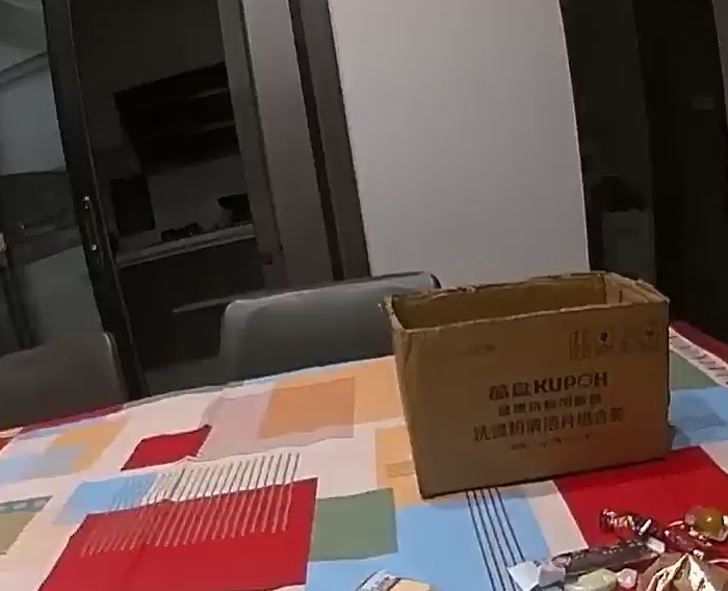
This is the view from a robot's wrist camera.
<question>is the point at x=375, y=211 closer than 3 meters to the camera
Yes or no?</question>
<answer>Yes</answer>
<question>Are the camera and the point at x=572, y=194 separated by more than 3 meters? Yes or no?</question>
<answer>No</answer>
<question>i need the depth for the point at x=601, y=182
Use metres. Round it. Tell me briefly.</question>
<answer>Around 3.8 meters.</answer>
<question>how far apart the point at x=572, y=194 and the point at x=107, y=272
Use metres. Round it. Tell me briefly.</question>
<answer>Roughly 1.3 meters.</answer>
